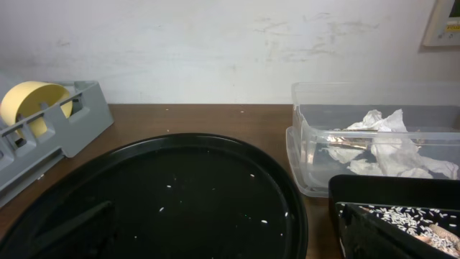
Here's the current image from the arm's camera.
Input: Along the direction of approach, how far does the round tray at (185, 195) lie ahead of the tips? Roughly is fine.
Output: 196 millimetres
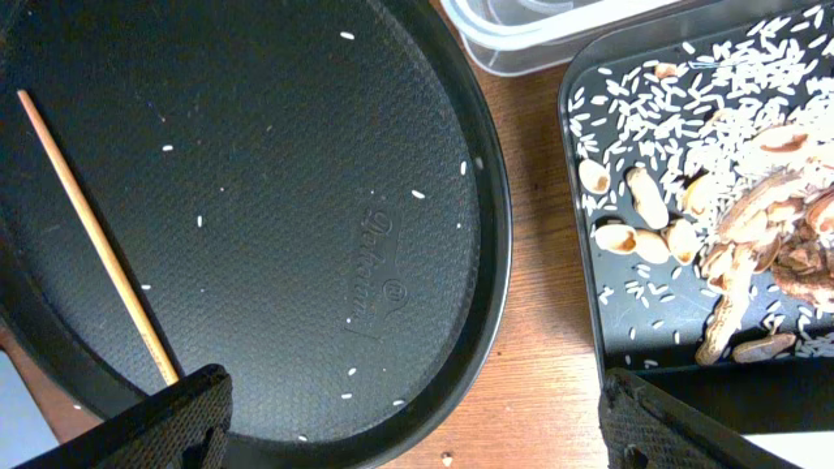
Input: Along the direction of approach, how far does the black rectangular tray at (748, 392) lie ahead of the tips? Roughly is fine.
Output: 87 millimetres
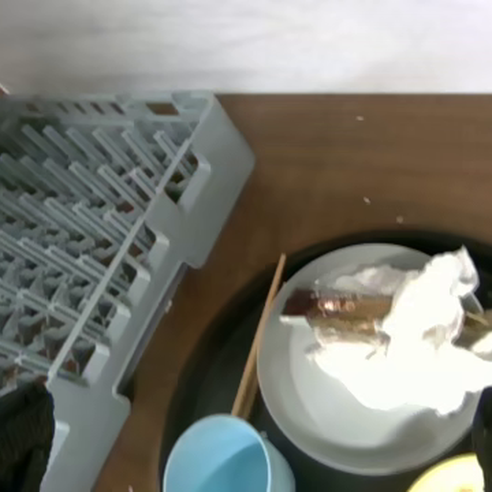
Input: Along the direction of approach, how far does the yellow bowl at (461, 470) lie ahead of the tips? Roughly is fine.
Output: 115 millimetres
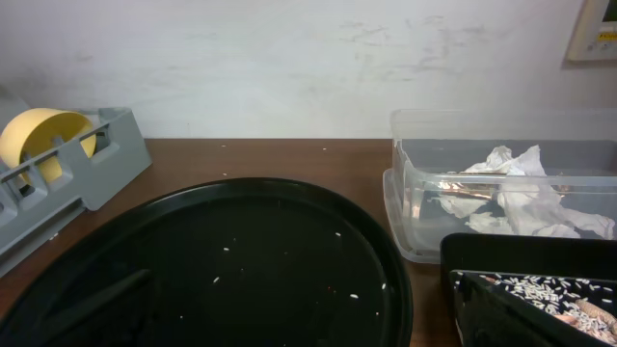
Input: Along the direction of approach, how far does the round tray at (247, 261) lie ahead of the tips? Roughly is fine.
Output: 195 millimetres
